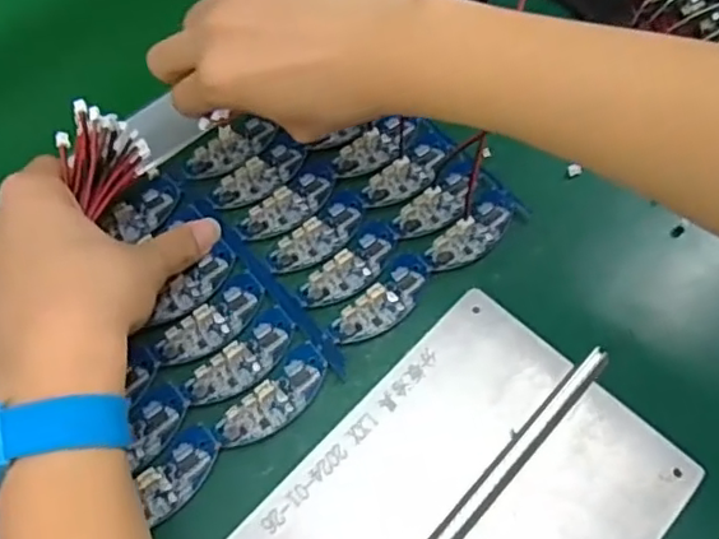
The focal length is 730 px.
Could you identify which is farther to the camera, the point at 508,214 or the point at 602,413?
the point at 508,214

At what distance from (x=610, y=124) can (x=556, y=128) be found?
0.022m

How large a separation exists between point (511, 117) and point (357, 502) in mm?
183

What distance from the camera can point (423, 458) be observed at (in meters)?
0.337

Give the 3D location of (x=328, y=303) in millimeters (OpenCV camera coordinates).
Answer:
(-16, 18, 380)

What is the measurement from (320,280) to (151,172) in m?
0.117

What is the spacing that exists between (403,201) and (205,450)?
0.169 metres

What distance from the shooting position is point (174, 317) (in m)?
0.374

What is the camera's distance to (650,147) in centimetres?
27.9

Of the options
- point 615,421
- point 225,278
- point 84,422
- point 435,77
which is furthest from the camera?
point 225,278

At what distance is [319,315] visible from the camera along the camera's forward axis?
377 mm

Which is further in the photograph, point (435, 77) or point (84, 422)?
point (435, 77)

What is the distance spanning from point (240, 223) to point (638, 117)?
0.213 metres

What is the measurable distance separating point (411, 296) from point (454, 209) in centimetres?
5.9

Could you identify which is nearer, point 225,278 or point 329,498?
point 329,498

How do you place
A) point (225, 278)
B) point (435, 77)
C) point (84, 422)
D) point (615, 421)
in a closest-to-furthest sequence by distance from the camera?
point (84, 422) < point (435, 77) < point (615, 421) < point (225, 278)

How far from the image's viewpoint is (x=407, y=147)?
422 millimetres

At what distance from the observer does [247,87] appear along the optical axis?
0.333m

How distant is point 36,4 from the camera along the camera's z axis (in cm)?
70.2

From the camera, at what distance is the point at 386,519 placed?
32.7 cm

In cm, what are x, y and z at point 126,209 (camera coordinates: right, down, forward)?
(-12.7, -3.3, 39.9)

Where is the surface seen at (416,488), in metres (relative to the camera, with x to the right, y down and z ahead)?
(0.026, 0.100, 0.331)

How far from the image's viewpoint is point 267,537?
0.322m
